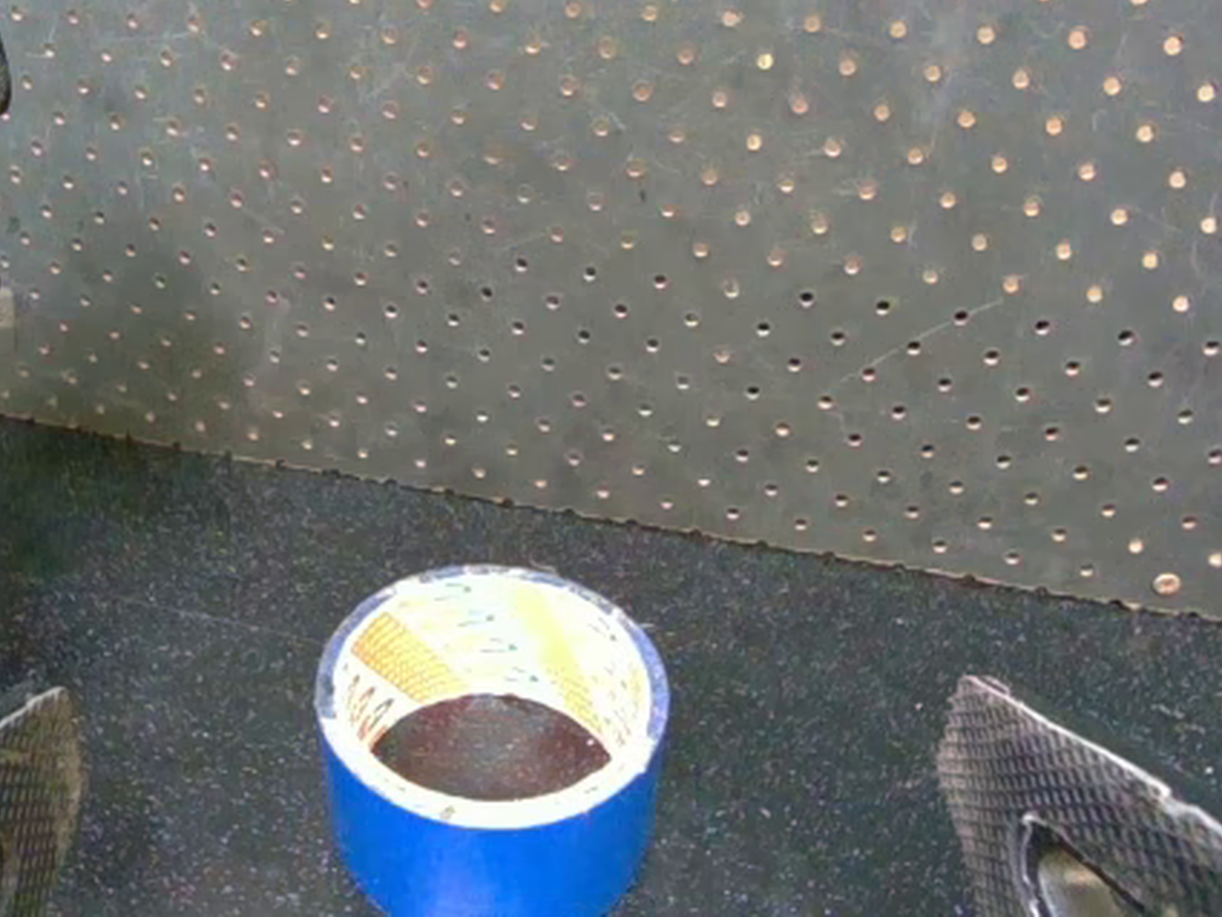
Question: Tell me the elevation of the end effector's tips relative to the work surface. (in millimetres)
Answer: The tips are 158 millimetres up.

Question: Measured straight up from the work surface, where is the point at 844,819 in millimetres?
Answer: Its height is 0 millimetres.

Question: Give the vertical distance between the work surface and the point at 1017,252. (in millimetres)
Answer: It's 127 millimetres up.

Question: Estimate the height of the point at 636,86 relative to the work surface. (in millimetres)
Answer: Its height is 169 millimetres.

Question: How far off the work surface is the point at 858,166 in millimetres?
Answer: It's 150 millimetres up.

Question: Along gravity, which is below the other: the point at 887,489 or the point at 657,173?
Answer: It's the point at 887,489.

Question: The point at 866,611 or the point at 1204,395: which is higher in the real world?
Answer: It's the point at 1204,395.

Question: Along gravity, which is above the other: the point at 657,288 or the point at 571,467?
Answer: The point at 657,288 is higher.

